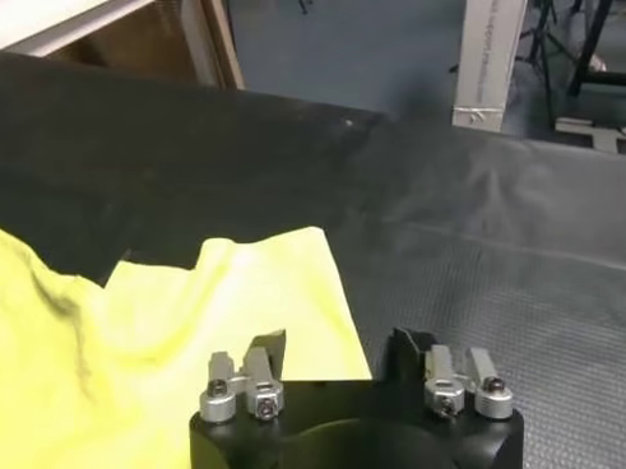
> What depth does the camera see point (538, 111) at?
Maybe 1.723 m.
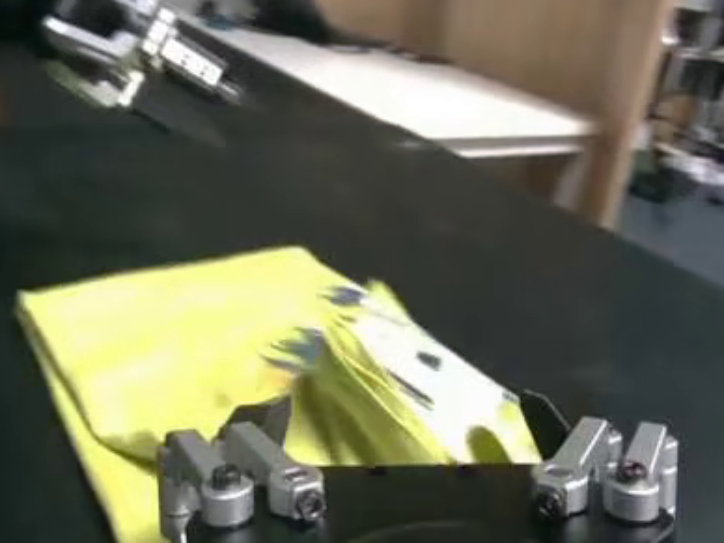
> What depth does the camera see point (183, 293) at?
Maybe 0.377 m.
